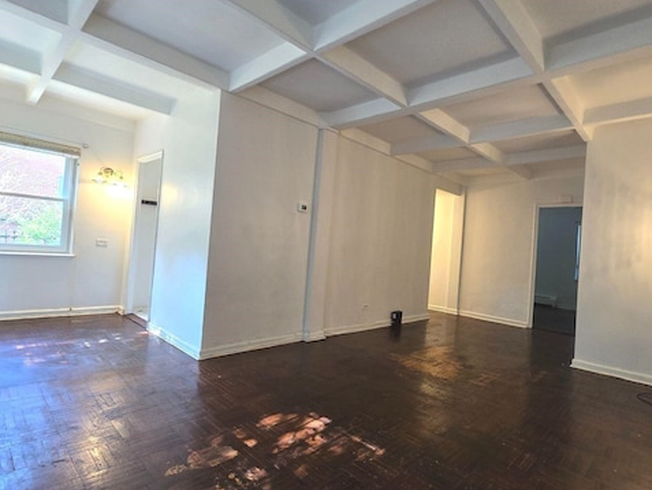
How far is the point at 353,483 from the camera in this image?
1934mm

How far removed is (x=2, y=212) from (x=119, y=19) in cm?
359

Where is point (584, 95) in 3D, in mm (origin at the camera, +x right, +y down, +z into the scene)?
(2660, -1536, 3534)

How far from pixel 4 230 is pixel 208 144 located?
3.30 meters

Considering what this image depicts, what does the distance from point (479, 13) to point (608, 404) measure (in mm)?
3458

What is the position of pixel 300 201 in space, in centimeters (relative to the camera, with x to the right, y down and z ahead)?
(-31, -55, 472)

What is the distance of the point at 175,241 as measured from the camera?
4.61 metres

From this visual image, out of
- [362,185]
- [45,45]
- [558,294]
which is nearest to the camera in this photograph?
[45,45]

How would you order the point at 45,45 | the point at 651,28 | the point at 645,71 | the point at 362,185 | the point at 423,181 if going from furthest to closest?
1. the point at 423,181
2. the point at 362,185
3. the point at 45,45
4. the point at 645,71
5. the point at 651,28

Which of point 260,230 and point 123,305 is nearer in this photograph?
point 260,230

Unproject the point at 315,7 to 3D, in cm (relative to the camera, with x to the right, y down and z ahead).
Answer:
(-7, -173, 268)

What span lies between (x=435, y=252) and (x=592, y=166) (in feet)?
14.2

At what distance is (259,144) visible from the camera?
4.28 meters

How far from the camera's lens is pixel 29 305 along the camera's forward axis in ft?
17.7

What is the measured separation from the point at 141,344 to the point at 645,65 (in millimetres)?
5732

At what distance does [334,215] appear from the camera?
516 centimetres

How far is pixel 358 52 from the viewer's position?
3.17m

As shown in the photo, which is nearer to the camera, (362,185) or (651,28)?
(651,28)

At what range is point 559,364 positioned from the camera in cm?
422

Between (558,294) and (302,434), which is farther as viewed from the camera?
(558,294)

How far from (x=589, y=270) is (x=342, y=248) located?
3164mm

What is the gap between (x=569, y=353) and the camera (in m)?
4.75

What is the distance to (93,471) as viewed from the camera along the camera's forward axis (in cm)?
203
